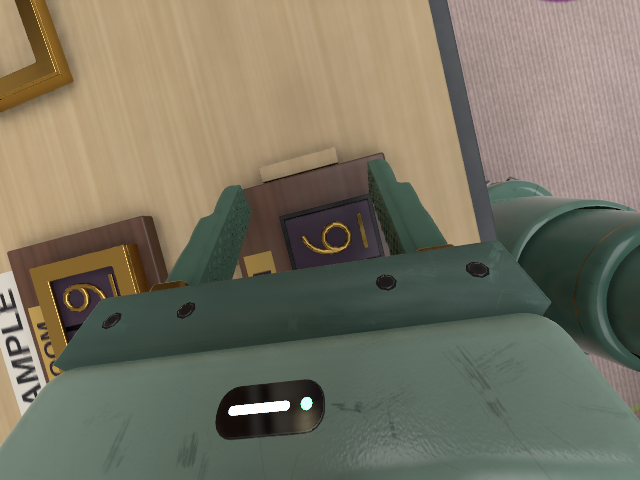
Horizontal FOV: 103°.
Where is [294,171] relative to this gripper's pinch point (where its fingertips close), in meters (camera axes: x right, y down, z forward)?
(-0.011, -0.021, 0.044)

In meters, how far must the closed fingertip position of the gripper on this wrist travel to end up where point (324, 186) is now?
0.04

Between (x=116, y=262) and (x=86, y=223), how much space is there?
2.45 inches

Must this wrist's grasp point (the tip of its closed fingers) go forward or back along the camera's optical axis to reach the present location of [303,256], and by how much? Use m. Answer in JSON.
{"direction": "forward", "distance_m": 0.032}

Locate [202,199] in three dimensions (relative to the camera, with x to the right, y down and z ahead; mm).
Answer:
(-95, -33, 207)

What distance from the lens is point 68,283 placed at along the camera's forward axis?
7.77 inches

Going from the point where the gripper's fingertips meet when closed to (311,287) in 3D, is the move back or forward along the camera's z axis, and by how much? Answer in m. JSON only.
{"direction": "back", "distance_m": 0.086}

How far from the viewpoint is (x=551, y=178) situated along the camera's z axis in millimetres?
989

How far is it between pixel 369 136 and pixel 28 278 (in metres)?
0.30

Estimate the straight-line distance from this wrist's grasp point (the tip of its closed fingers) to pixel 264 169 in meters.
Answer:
0.06

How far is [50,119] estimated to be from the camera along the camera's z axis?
213 millimetres

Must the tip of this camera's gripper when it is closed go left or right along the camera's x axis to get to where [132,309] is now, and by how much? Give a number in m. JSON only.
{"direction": "left", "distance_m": 0.042}

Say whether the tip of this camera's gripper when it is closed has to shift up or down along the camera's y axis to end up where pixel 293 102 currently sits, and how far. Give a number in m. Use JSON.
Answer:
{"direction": "up", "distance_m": 0.075}

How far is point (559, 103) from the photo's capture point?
970 millimetres

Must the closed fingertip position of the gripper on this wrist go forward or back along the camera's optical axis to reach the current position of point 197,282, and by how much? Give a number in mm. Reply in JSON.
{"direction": "back", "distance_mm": 58}

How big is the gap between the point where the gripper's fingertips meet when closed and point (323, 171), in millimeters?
43

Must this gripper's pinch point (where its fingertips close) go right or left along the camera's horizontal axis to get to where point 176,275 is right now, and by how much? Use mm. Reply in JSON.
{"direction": "left", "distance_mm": 45}

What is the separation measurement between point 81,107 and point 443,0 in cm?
29.7

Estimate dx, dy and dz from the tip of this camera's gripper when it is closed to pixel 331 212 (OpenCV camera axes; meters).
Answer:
(0.016, 0.011, 0.028)

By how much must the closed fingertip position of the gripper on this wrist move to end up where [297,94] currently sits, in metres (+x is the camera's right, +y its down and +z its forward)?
(-0.009, -0.081, 0.047)
